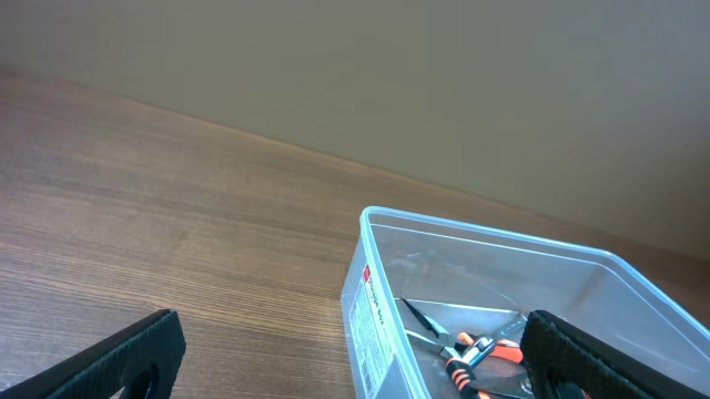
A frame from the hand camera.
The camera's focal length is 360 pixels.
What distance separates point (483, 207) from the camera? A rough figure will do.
Around 65 centimeters.

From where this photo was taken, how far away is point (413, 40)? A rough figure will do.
Around 54 centimeters.

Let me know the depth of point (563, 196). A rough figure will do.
I'd say 71 centimeters.

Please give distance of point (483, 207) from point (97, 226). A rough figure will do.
About 57 centimeters, straight-line.

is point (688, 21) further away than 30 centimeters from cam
yes

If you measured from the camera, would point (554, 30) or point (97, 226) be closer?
It looks like point (97, 226) is nearer.

